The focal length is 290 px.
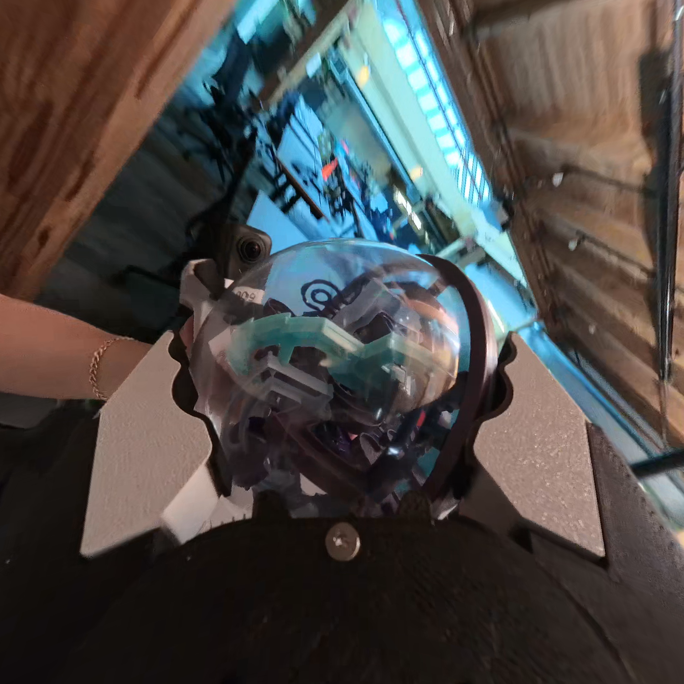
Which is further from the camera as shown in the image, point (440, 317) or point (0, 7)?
point (0, 7)

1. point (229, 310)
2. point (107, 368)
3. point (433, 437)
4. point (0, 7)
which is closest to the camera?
point (433, 437)

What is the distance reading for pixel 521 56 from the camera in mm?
3467

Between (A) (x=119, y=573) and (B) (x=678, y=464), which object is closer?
(A) (x=119, y=573)

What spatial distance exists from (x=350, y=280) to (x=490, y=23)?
5015mm

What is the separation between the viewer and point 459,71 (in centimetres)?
407.9

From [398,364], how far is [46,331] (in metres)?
0.326

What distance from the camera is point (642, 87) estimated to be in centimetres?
242.1

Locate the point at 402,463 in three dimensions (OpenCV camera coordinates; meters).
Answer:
(0.021, 0.042, 0.100)

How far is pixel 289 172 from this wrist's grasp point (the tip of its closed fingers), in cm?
288.1

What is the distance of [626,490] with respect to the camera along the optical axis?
6.2 centimetres

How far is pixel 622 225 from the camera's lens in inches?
140.98

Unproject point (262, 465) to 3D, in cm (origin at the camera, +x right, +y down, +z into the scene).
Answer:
(-3.1, 4.8, 11.1)

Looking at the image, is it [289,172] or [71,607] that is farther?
[289,172]

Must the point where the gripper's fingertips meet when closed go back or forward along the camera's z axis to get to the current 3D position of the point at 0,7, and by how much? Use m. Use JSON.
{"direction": "forward", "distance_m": 0.216}

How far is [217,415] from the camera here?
0.387ft

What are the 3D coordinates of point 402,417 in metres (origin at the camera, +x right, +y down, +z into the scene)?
(0.022, 0.027, 0.104)

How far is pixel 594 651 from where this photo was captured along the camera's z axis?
0.039m

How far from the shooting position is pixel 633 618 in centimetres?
4.5

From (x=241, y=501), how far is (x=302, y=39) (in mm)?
5430

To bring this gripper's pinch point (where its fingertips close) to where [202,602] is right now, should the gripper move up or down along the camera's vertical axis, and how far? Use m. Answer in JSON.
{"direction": "down", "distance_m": 0.053}

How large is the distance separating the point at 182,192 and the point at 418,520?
2.988 m

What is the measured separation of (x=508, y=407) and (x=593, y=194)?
5299mm

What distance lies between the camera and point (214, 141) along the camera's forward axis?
3387 millimetres

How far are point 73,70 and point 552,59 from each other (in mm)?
4585

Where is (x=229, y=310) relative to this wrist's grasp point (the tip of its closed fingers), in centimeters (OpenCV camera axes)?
(-5.2, 0.0, -2.1)

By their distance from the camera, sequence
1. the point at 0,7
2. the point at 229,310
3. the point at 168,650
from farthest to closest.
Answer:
the point at 0,7, the point at 229,310, the point at 168,650
